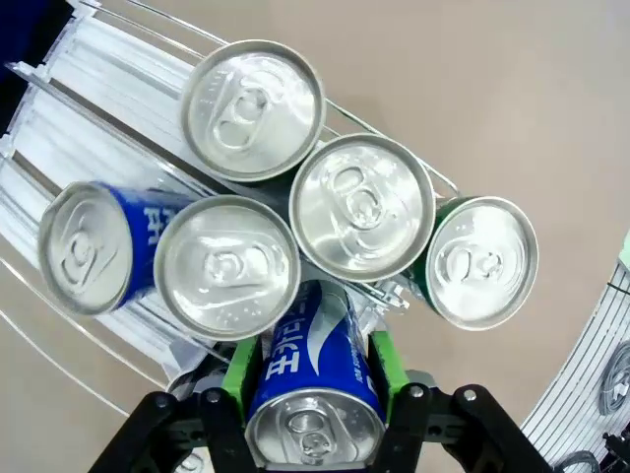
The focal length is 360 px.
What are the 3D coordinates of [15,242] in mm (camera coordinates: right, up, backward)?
(-277, -3, -241)

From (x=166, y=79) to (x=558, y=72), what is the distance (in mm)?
359

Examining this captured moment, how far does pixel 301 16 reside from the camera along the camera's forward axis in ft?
0.808

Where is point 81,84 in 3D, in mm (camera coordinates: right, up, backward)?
(-200, 132, -233)

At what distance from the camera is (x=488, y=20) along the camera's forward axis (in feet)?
0.837

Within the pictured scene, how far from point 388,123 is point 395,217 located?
0.160m

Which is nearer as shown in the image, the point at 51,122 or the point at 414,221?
the point at 414,221

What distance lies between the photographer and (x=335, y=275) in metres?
0.124

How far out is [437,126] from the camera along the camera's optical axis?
0.262 meters

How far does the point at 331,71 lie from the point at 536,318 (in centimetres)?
28.6

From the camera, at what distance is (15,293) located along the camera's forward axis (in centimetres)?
25.0

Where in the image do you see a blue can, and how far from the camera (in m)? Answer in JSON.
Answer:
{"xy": [315, 395], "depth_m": 0.099}

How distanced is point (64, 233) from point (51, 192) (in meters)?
0.191

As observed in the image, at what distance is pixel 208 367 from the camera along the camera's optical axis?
0.650ft

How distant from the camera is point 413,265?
13.7cm

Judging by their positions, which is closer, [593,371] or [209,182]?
[209,182]

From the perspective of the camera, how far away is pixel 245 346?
0.436 feet

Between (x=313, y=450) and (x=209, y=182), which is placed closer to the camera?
(x=313, y=450)
